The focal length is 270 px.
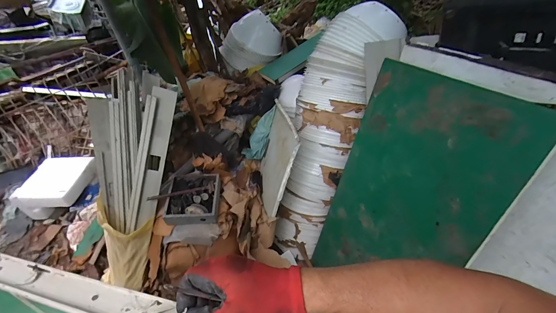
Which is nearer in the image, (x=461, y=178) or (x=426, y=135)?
(x=461, y=178)

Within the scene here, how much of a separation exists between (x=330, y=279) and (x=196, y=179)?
4.004 feet

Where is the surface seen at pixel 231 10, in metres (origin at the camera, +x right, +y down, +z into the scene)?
(-0.359, -1.122, 2.094)

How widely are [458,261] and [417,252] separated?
5.36 inches

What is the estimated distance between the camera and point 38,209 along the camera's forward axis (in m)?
2.18

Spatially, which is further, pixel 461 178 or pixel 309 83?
pixel 309 83

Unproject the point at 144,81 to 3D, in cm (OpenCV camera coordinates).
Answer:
(-61.0, -34.2, 124.4)

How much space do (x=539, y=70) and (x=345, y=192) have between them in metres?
0.77

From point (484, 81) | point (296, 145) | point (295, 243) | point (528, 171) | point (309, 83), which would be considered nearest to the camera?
point (528, 171)

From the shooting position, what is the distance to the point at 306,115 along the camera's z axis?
134.4 centimetres

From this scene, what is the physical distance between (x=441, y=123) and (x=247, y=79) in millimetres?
1237

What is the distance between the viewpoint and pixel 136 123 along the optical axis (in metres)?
1.19

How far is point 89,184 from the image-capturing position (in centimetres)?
227.7

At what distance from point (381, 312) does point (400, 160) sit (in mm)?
771

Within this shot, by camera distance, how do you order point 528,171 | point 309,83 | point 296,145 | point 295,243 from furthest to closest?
1. point 295,243
2. point 309,83
3. point 296,145
4. point 528,171

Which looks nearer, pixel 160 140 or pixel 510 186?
pixel 510 186

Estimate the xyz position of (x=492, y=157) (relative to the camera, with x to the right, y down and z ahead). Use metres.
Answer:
(0.587, 0.003, 0.743)

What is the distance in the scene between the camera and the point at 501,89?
75.3 cm

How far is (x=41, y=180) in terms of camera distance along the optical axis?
2.21 meters

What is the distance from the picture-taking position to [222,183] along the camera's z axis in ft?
4.87

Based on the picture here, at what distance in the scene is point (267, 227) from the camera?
4.261 ft

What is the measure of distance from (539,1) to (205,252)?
1.43 metres

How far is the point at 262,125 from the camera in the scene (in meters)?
1.65
